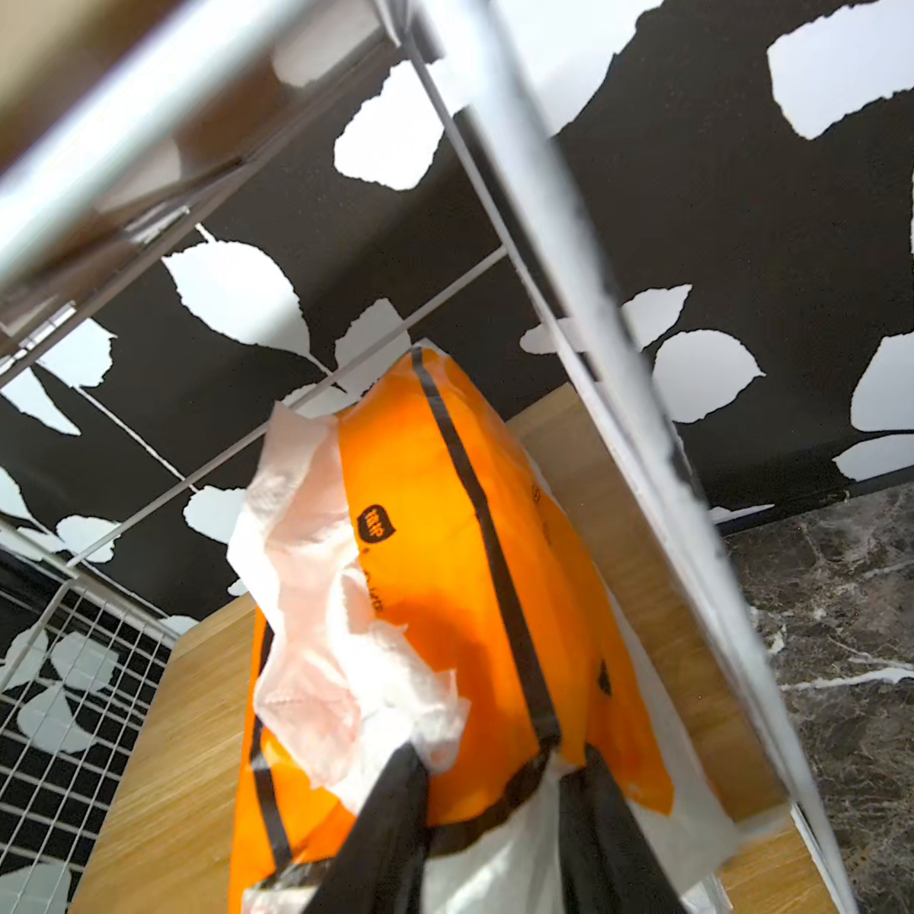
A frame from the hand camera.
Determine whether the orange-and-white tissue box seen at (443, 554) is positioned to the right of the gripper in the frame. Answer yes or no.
no
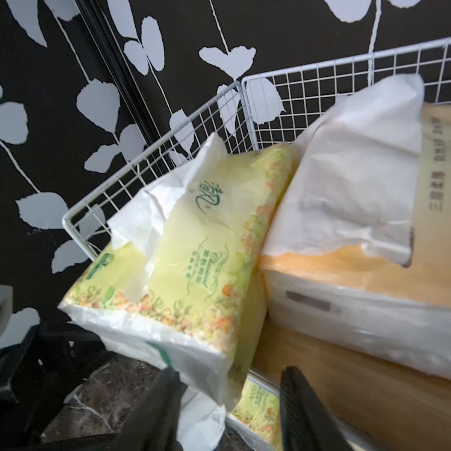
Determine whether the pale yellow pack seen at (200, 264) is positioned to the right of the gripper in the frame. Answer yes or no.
no
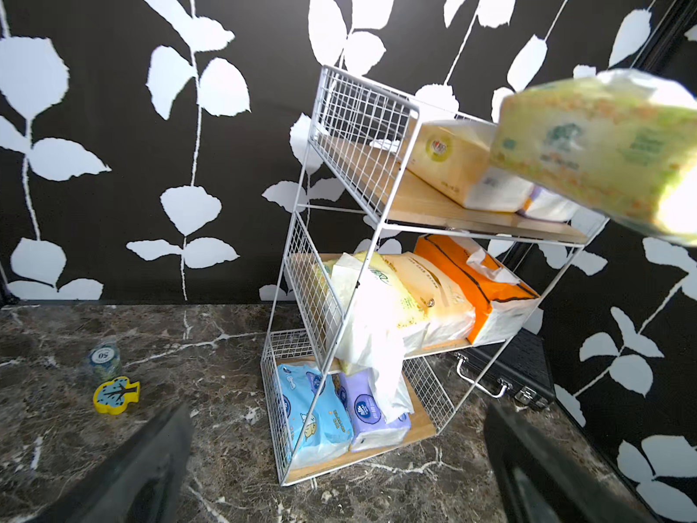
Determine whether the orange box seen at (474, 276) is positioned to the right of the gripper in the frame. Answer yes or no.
yes
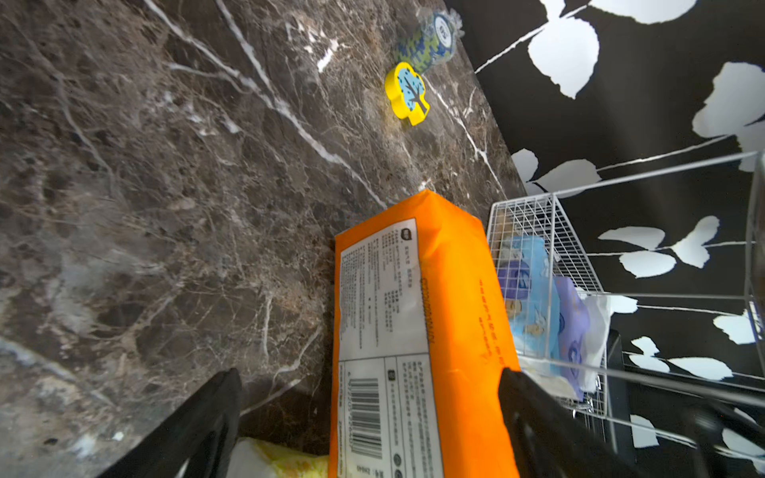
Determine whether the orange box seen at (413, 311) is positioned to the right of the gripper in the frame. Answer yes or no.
yes
